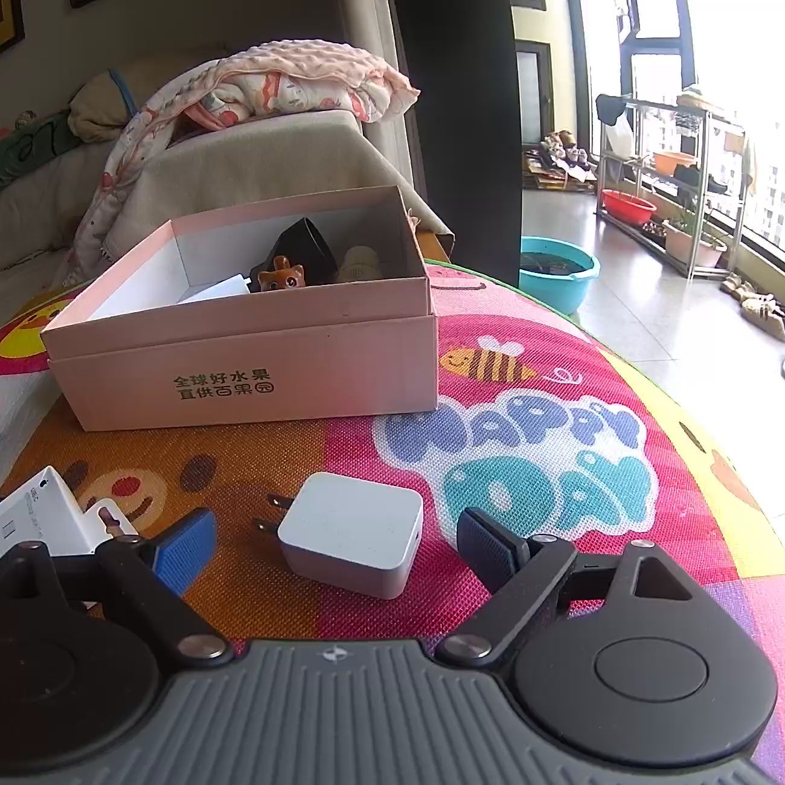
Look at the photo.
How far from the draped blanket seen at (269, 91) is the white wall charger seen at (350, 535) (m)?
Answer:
About 0.50 m
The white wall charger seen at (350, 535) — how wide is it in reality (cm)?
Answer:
About 5 cm
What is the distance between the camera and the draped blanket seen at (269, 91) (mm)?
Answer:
About 427 mm
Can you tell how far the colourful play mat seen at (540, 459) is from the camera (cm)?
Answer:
About 18 cm
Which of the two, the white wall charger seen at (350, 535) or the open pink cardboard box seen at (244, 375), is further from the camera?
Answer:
The open pink cardboard box
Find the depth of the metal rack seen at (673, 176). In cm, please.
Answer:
About 136 cm
